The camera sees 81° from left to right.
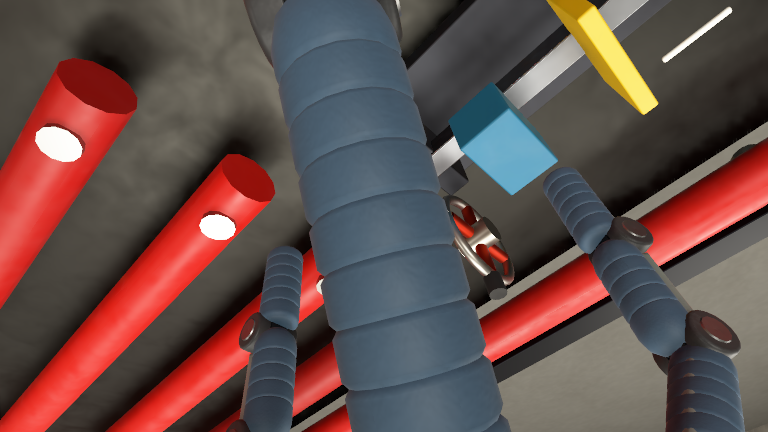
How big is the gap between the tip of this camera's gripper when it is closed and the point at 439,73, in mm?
301

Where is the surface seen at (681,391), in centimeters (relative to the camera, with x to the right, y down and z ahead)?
(7.5, 4.4, 11.4)

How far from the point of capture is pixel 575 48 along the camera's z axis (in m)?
0.383

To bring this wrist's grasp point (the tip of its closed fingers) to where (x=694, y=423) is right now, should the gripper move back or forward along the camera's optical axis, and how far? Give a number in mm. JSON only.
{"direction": "back", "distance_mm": 71}

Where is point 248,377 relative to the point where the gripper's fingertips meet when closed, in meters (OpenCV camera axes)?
(-0.054, 0.083, -0.013)

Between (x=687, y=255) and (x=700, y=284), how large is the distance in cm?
202.2

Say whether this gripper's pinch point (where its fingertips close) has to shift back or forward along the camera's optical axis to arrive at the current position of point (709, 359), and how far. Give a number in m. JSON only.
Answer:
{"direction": "back", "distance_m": 0.056}

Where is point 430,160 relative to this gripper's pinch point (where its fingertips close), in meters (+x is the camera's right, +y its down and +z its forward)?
(0.000, 0.018, -0.124)

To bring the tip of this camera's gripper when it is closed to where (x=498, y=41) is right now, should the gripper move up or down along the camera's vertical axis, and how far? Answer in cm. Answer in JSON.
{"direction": "up", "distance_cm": 14.3}

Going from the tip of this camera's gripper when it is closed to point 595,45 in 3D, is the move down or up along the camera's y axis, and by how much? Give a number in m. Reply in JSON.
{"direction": "up", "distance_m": 0.098}

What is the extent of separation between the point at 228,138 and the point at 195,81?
7.1 centimetres

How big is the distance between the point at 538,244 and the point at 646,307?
0.565 metres

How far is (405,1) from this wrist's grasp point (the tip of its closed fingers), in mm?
318

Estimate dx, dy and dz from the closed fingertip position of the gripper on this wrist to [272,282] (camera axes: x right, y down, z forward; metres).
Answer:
(-0.051, 0.051, 0.008)

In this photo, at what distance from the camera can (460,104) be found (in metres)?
0.471

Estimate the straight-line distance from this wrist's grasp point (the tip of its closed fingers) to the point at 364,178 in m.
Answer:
0.131

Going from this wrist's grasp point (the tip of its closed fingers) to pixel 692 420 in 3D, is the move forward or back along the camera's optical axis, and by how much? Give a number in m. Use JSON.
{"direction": "back", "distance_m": 0.070}

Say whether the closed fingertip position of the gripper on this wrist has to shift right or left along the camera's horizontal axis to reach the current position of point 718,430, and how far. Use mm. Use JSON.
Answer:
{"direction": "right", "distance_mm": 70}

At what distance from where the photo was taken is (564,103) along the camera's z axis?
524 millimetres

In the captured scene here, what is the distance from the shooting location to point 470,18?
415 millimetres
